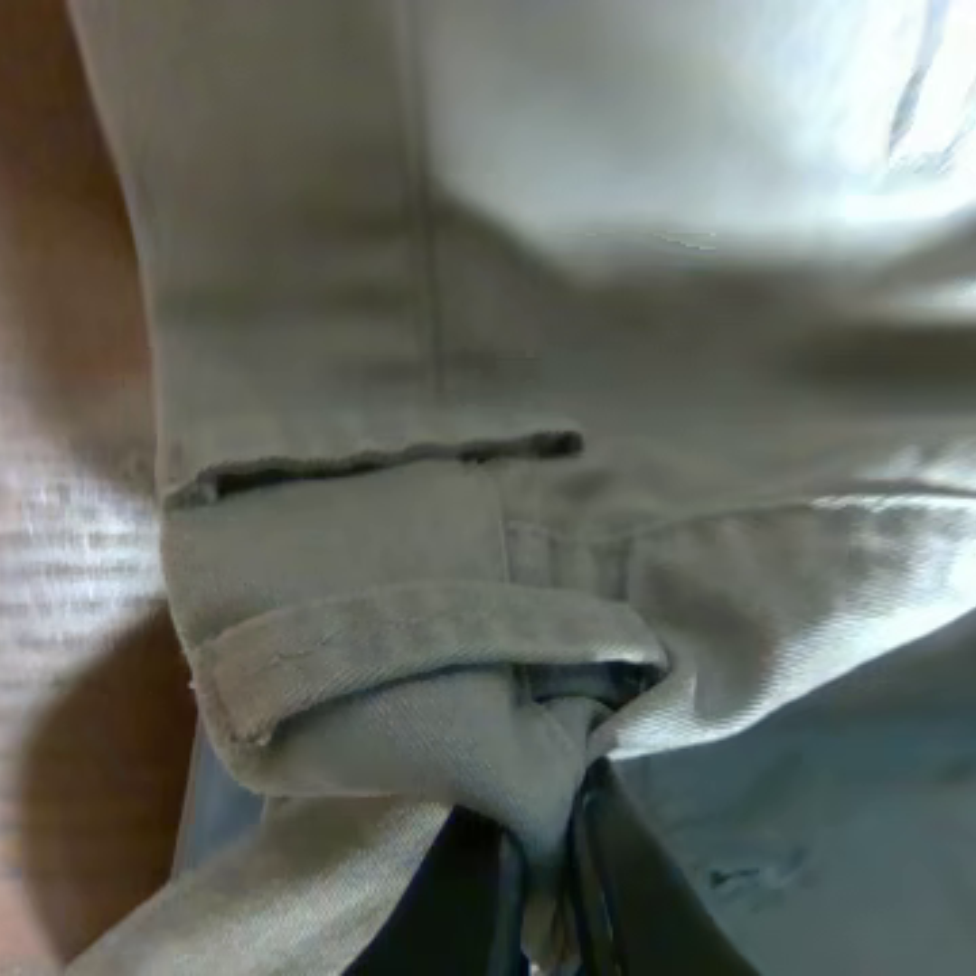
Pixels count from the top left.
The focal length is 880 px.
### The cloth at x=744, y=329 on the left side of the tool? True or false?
False.

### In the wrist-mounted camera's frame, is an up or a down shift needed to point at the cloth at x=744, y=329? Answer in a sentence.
In the wrist camera image, pointing straight at the cloth at x=744, y=329 requires the gripper to move up.

